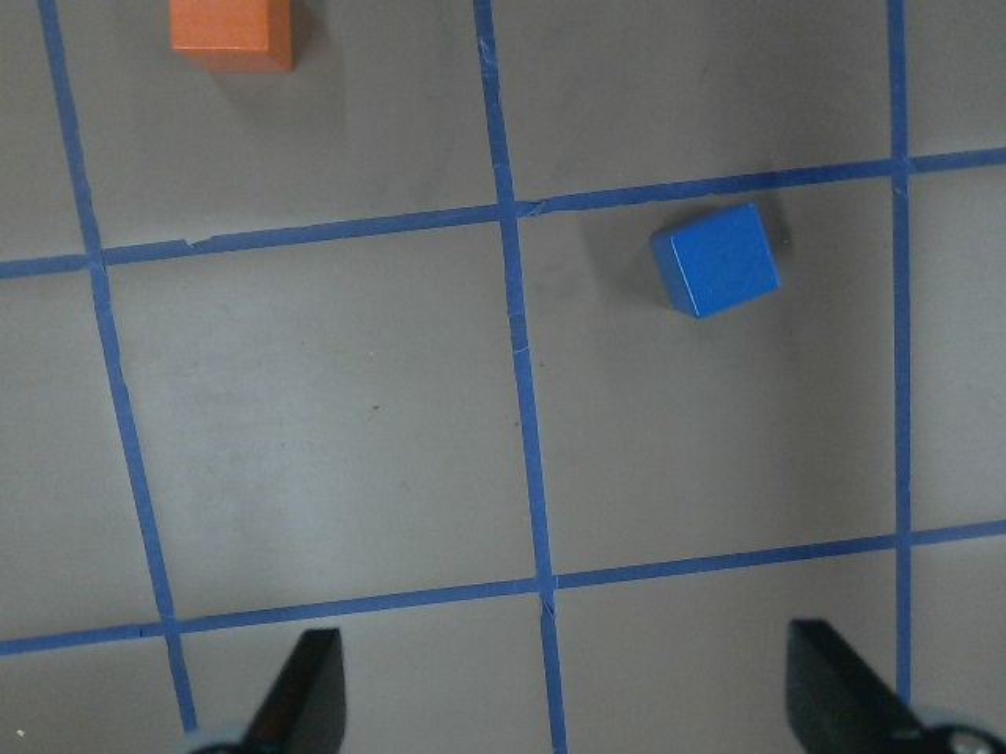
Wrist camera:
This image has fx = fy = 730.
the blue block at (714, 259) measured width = 2.3 inches
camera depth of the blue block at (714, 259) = 15.5 inches
